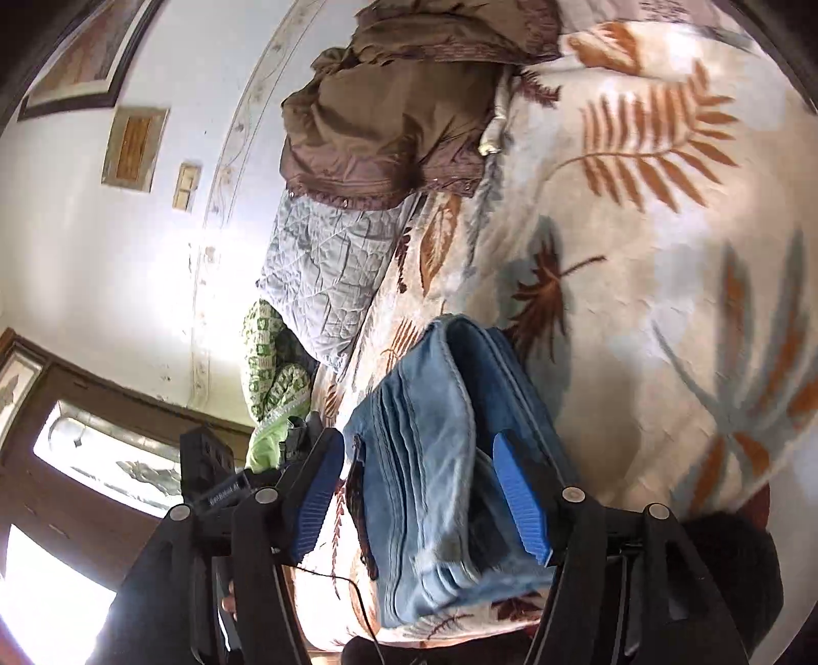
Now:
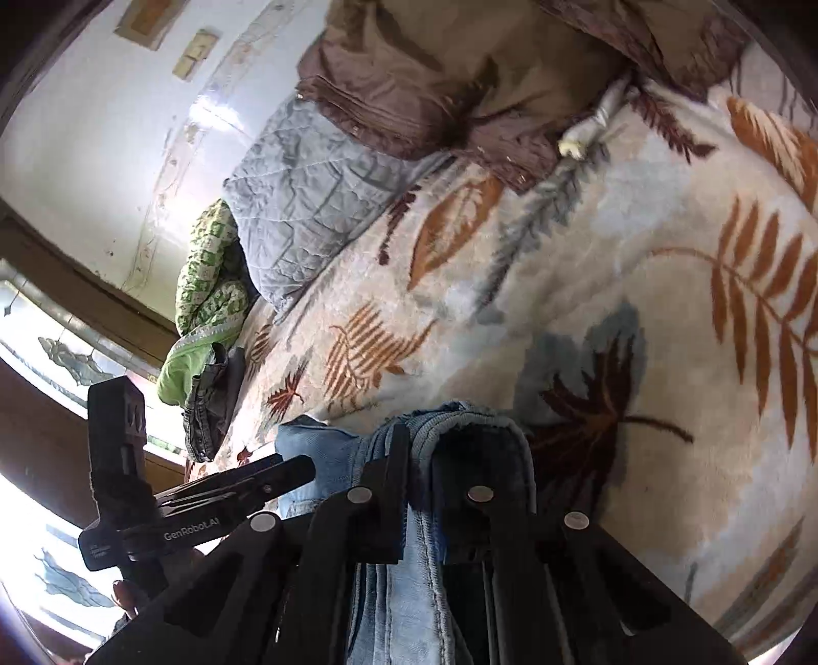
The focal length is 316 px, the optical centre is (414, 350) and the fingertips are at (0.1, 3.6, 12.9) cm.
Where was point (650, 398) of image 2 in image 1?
[571, 254]
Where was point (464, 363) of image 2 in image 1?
[462, 307]
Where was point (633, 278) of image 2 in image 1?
[541, 200]
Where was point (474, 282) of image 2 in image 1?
[461, 266]
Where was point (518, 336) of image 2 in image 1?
[486, 274]
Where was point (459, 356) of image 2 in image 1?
[458, 306]
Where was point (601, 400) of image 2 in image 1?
[546, 275]
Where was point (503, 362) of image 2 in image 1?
[483, 292]
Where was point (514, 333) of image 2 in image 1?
[483, 274]
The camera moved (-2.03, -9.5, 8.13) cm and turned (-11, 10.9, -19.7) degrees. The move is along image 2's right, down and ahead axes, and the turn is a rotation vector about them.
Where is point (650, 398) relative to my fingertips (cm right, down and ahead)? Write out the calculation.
Match in image 1: (571, 254)
Lens distortion: too large to triangulate
Estimated depth ≈ 12.4 cm
Right of the camera ≈ 11.8 cm
Down from the camera ≈ 2.4 cm
Offset = (right, down, depth) − fingertips = (11.8, 2.4, 12.4) − (0.1, 3.6, 12.9) = (11.7, -1.2, -0.5) cm
Between the fingers? no
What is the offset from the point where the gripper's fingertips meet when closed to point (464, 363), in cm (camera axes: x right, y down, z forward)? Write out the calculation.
Match in image 1: (462, 307)
Lens distortion: small
With the camera's turn undone = (462, 307) rotated by (11, -10.9, 19.7) degrees = (426, 254)
Disparity in y = 254 − 363 = -109 px
Pixels from centre = 254 − 350 = -96 px
Depth = (focal length × move down − pixels from centre × move ahead) / disparity = (316 × (-9.5) − (-96) × 8.13) / (-109) = (-3002 − (-780.48)) / (-109) = -2221.52 / (-109) = 20.4 cm
Right of the camera = (x − centre x) × depth / focal length = (464 − 414) × 20.4 / 316 = 3.2 cm
Down from the camera = (y − centre y) × depth / focal length = (363 − 350) × 20.4 / 316 = 0.8 cm
Offset = (right, down, depth) − fingertips = (3.2, 0.8, 20.4) − (0.1, 3.6, 12.9) = (3.1, -2.8, 7.5) cm
Between the fingers? no
